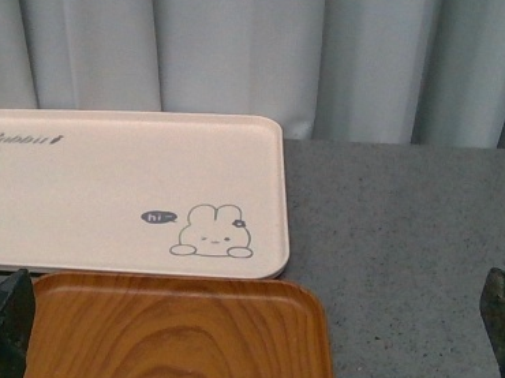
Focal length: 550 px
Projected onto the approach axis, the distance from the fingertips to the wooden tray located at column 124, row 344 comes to 0.183 meters.
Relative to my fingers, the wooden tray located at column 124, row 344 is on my left.
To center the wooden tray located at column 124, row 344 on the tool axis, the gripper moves 0.062 meters left and 0.226 meters down.
